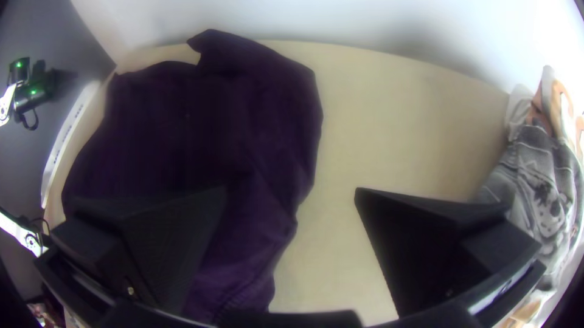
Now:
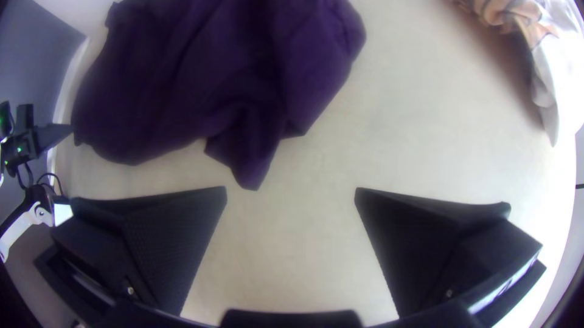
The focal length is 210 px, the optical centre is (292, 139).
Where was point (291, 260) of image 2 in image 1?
out of view
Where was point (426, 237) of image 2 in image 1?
on the gripper
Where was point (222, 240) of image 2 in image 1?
out of view
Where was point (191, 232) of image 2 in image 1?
on the gripper
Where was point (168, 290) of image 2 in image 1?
on the gripper
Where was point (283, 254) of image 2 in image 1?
out of view
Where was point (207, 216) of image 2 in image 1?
on the gripper
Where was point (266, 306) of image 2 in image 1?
out of view
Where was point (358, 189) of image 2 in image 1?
on the gripper
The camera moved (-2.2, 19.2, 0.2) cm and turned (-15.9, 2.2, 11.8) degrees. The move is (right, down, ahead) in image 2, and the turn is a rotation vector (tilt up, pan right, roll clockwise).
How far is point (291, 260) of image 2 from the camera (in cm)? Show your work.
Same point in image 1: out of view, so can't triangulate
Depth: about 14.4 cm
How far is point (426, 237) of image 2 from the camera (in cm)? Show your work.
Same point in image 1: it moves with the camera, so can't triangulate
Depth: about 5.0 cm
